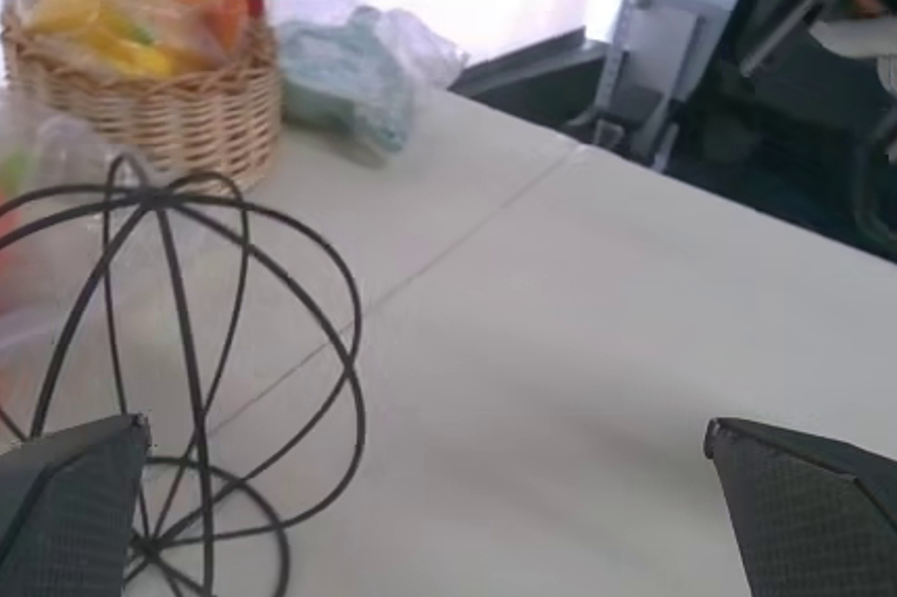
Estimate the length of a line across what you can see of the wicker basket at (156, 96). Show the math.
Physical span ~ 19.3 cm
Opposite edges: (9, 84), (279, 106)
Span in pixels = sqrt((279 - 9)**2 + (106 - 84)**2) = 271 px
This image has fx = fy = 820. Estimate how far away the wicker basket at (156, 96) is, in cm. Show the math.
Depth = focal length * physical span / span in pixels = 820 * 19.3 / 271 = 58.4 cm
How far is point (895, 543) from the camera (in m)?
0.07
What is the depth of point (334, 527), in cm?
40.2
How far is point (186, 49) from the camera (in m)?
0.57
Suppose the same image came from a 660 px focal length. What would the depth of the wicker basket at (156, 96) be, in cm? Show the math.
Depth = focal length * physical span / span in pixels = 660 * 19.3 / 271 = 47.0 cm
